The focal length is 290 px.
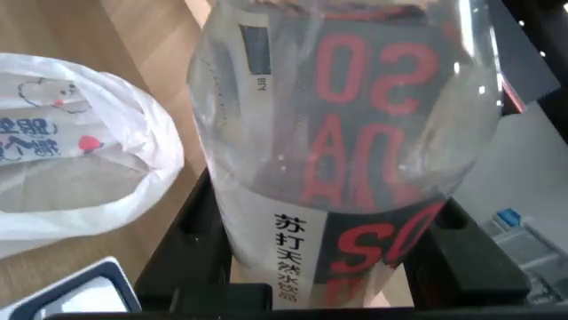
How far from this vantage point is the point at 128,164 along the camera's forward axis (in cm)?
40.9

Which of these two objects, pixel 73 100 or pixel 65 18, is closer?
pixel 73 100

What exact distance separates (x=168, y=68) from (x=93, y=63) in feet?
0.398

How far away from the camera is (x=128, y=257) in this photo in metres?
0.369

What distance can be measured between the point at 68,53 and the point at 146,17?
0.549ft

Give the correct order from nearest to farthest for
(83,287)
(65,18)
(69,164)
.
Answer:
(83,287) → (69,164) → (65,18)

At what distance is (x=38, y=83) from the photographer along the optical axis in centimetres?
34.3

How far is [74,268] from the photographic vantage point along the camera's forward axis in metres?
0.312

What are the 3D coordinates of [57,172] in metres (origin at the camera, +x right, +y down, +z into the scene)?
(-0.268, 0.019, 0.343)

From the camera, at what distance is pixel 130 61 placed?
565mm

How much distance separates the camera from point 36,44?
0.413 meters

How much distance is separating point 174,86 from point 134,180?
220 millimetres

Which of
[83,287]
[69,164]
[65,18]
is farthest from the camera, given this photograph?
[65,18]

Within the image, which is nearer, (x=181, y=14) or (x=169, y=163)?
(x=169, y=163)

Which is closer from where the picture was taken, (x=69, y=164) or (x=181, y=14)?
(x=69, y=164)

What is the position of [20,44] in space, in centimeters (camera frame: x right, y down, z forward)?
(-35.8, -15.5, 39.5)

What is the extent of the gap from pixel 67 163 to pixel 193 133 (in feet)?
0.728

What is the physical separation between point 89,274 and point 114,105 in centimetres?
21.8

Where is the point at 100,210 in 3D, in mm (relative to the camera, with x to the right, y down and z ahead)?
(-185, 54, 294)

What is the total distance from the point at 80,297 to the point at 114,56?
44.1cm

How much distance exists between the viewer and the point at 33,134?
0.342 meters

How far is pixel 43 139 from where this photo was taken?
35.0 centimetres

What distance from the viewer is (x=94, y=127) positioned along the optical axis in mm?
391
